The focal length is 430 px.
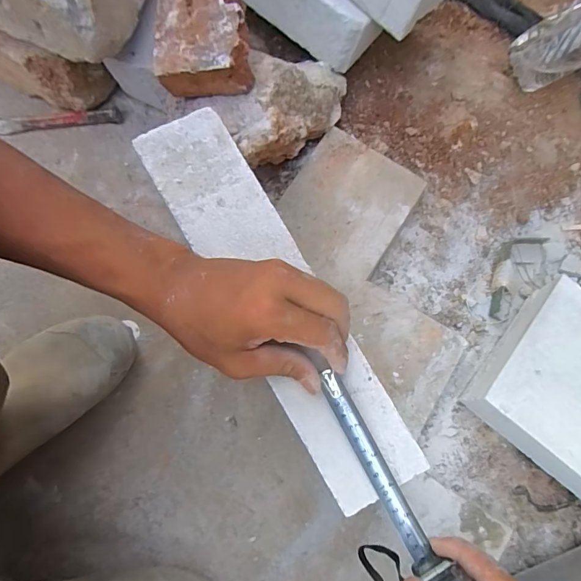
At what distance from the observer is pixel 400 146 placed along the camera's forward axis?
2.040 feet

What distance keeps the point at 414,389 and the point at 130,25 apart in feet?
1.681

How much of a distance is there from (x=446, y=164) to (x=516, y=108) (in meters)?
0.158

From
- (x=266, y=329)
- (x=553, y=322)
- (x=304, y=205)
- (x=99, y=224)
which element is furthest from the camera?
(x=304, y=205)

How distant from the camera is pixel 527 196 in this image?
60.6 centimetres

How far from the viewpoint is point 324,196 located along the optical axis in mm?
573

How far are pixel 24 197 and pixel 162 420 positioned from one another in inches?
12.36

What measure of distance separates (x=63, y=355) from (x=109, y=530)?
20.2 cm

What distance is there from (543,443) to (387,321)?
8.95 inches

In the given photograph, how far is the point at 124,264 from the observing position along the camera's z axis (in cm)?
29.8

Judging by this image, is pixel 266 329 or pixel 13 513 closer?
pixel 266 329

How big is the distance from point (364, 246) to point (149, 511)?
1.327 ft

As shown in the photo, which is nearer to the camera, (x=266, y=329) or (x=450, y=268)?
(x=266, y=329)

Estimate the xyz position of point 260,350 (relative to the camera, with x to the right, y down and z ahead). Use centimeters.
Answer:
(-1.9, 4.3, 30.5)

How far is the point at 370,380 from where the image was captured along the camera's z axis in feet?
1.059

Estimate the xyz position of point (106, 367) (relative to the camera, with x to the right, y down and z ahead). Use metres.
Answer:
(-0.195, 0.086, 0.498)

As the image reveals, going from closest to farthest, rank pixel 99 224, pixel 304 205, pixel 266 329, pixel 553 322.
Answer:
1. pixel 266 329
2. pixel 99 224
3. pixel 553 322
4. pixel 304 205

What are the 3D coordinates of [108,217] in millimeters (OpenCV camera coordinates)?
(-118, -47, 312)

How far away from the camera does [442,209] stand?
1.972ft

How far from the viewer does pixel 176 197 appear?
37.2 cm

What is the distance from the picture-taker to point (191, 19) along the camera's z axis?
496 mm

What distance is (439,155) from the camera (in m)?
0.617
